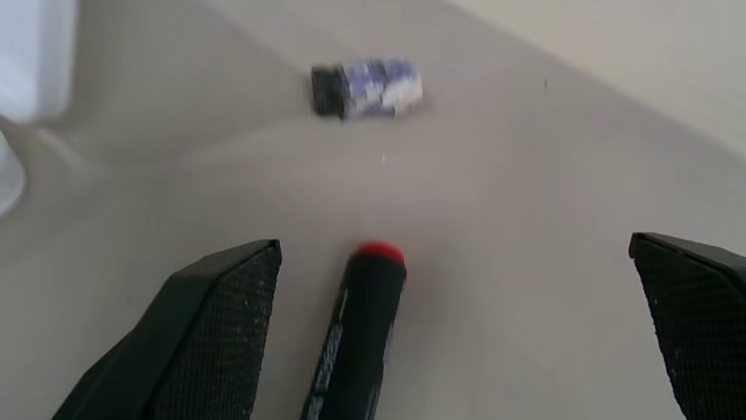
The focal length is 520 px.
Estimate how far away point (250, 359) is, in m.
0.084
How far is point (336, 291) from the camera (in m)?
0.162
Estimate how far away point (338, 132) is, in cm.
19.7
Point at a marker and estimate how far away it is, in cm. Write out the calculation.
Pixel: (337, 391)
Edges: (311, 382), (377, 402)
Size in pixels = sqrt((377 - 311)^2 + (402 - 382)^2) = 69 px
True size ≈ 1.8 cm
Distance from the camera = focal length * true size / size in pixels = 520 * 1.8 / 69 = 13.6 cm
